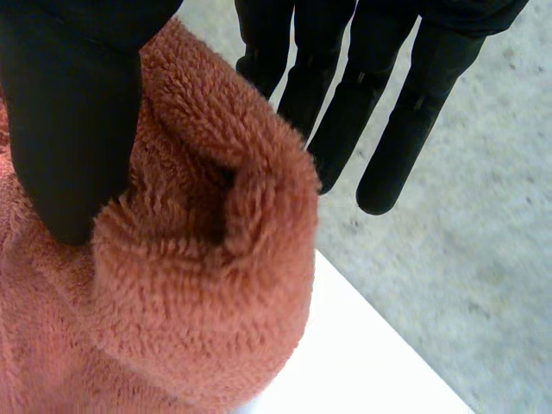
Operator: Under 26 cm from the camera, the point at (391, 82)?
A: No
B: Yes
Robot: A
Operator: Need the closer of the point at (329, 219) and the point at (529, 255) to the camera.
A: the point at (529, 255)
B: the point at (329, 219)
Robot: A
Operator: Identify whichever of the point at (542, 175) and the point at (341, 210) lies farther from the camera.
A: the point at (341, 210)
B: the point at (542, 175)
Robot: A
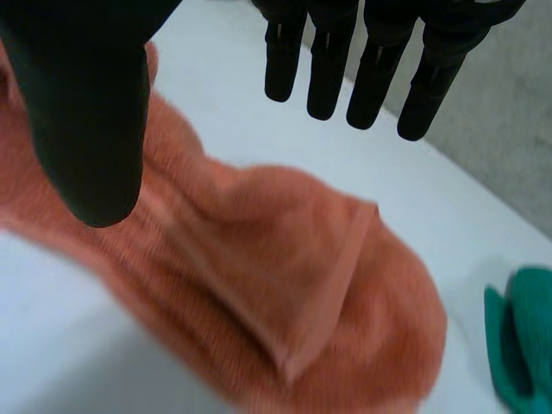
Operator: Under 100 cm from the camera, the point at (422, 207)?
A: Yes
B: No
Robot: A
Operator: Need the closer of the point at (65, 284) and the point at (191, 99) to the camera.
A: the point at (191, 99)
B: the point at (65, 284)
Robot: B
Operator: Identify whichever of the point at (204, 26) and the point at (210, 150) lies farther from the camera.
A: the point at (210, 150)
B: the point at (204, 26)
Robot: B
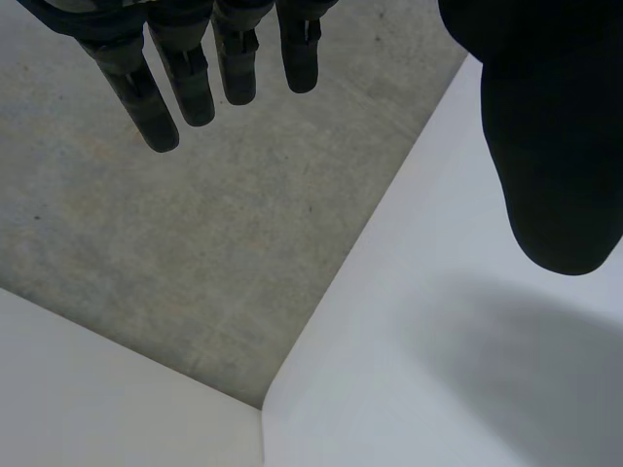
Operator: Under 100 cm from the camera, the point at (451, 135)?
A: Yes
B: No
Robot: A
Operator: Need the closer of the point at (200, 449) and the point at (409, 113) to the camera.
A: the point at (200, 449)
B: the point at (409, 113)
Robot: A
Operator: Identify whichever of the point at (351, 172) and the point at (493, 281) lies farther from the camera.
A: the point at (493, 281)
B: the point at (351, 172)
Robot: B
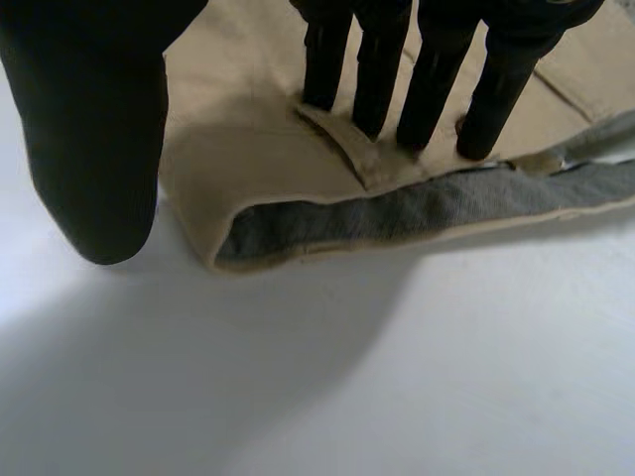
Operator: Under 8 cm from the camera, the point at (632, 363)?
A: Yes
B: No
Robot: B
